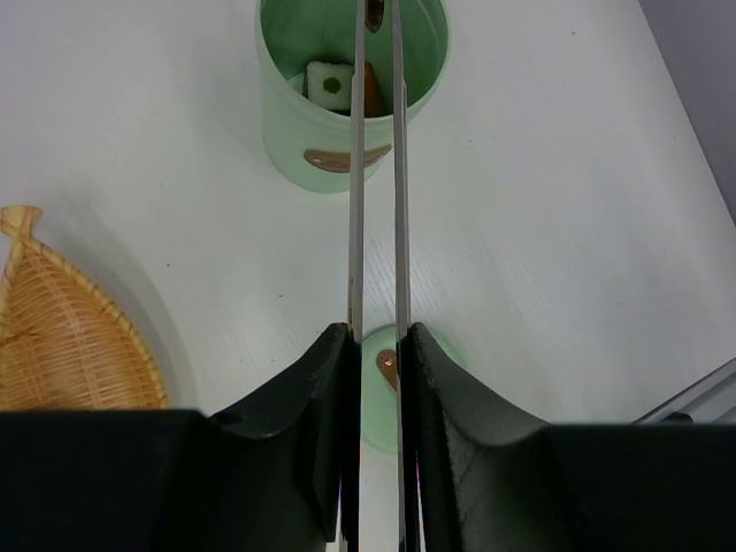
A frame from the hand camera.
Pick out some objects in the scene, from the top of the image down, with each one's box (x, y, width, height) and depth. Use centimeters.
light green cup: [255, 0, 195, 193]; 27.1 cm
white cube: [306, 61, 48, 51]; 34.7 cm
woven bamboo basket: [0, 206, 168, 205]; 32.3 cm
light green round lid: [361, 325, 101, 128]; 35.3 cm
brown wooden piece: [376, 350, 21, 41]; 35.3 cm

